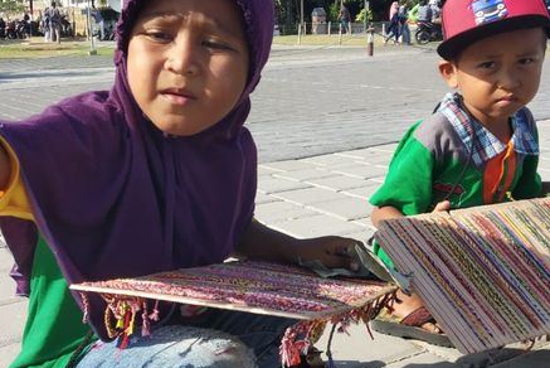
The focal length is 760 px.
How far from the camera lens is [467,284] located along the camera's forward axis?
6.78 feet

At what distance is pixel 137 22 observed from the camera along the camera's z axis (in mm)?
1564

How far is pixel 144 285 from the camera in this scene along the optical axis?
1389 millimetres

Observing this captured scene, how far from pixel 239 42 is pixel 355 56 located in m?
17.2

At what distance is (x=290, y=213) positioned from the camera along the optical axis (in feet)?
13.1

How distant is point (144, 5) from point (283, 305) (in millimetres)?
663

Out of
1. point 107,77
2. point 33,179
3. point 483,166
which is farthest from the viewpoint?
point 107,77

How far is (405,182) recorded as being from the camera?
8.05ft

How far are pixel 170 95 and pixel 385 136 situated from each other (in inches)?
193

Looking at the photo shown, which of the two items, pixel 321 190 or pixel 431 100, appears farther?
pixel 431 100

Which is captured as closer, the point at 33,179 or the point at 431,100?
the point at 33,179

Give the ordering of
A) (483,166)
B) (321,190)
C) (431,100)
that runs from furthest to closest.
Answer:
1. (431,100)
2. (321,190)
3. (483,166)

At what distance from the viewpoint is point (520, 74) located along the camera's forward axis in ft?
7.99

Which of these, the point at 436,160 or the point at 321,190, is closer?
the point at 436,160

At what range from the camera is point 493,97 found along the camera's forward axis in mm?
2460

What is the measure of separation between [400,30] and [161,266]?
23766mm

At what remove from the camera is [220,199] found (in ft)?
5.70

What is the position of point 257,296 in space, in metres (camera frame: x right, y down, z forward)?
(-0.03, 0.21, 1.39)

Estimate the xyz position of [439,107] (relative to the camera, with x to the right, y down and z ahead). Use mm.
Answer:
(550, -253, 2577)

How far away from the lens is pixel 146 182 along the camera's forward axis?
5.08 ft

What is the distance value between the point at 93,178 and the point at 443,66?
4.96 ft

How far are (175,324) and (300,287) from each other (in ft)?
0.96

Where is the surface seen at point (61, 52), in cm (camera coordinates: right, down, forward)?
(-642, -394, 2305)
